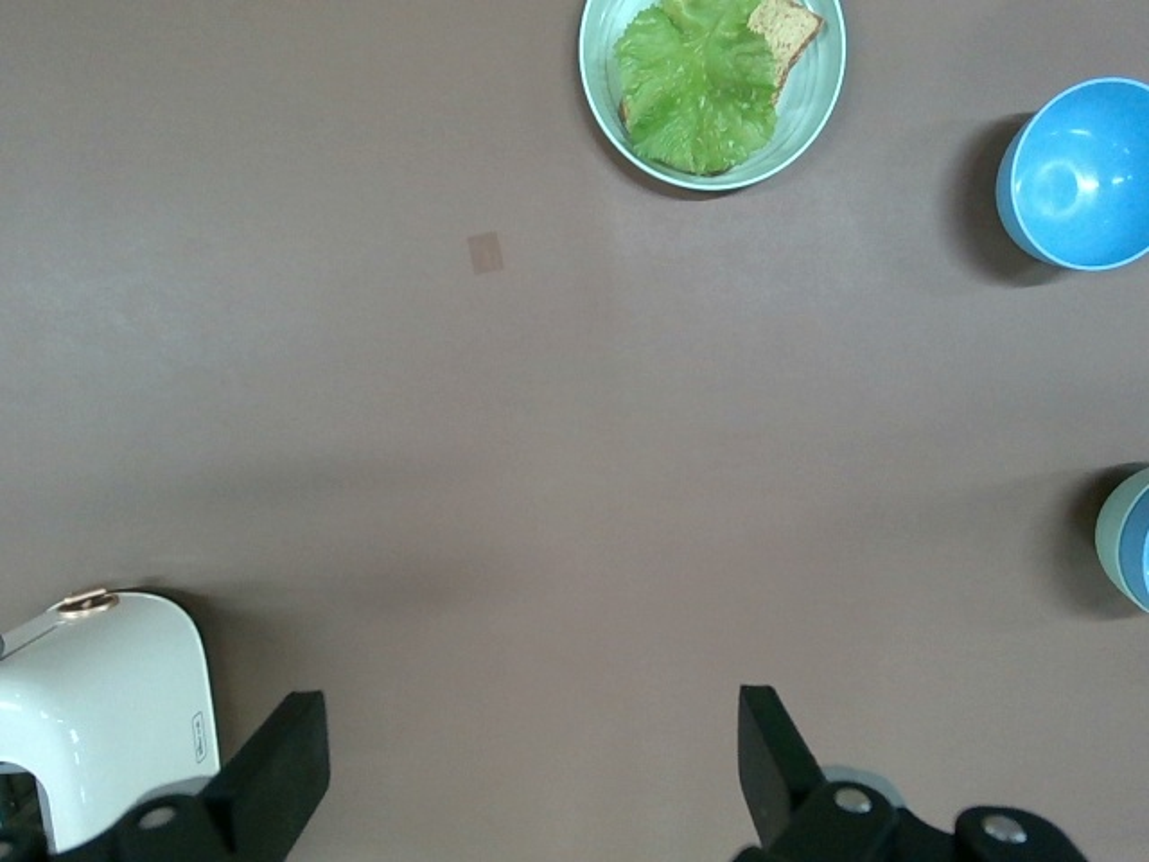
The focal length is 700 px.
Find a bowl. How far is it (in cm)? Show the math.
Pixel: (1074, 166)
Edge pixels: (1072, 87), (1072, 268)
Span in pixels = 268 − 87 = 181 px
Physical span ≈ 12.8 cm
Distance = focal length × physical span / span in pixels = 700 × 12.8 / 181 = 49.5 cm
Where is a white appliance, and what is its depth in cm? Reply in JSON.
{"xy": [105, 690], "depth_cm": 46.8}
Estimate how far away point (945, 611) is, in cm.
60.4
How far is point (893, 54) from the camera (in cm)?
53.7
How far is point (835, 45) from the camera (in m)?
0.519
